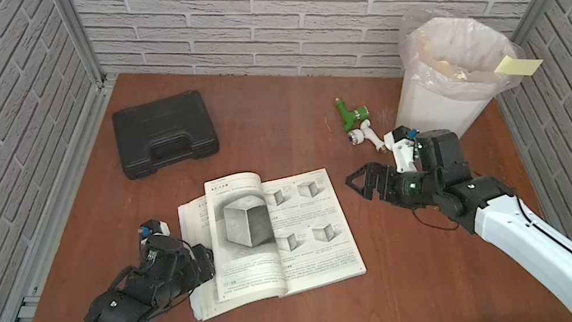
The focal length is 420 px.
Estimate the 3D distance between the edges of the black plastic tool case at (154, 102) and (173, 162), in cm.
16.9
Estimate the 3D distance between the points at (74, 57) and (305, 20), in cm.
63.8
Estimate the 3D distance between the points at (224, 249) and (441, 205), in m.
0.434
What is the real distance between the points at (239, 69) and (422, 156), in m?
0.693
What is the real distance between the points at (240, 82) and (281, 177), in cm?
35.0
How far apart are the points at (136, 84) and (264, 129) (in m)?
0.418
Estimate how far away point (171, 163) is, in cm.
101.5
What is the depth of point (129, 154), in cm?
100.6
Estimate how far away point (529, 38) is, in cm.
110.9
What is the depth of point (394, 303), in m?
0.840
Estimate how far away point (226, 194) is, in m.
0.913
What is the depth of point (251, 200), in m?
0.900
